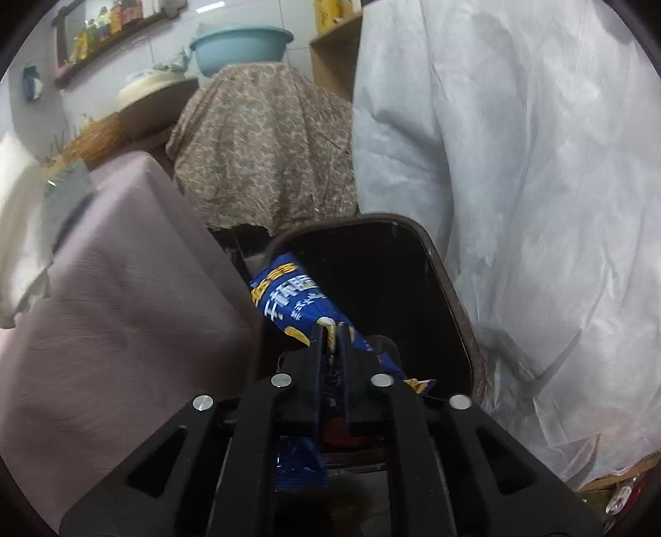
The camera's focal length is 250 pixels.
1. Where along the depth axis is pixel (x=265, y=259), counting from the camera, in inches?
The camera is 12.3 inches from pixel (x=265, y=259).
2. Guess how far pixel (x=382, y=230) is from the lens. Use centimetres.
I'd say 34.7 centimetres.
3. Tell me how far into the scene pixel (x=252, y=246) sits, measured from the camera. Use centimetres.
96.4 centimetres from the camera.
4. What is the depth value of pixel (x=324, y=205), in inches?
31.3 inches.
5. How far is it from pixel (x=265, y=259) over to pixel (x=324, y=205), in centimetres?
Roughly 52.0 centimetres.
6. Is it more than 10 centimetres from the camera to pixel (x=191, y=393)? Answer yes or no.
Yes
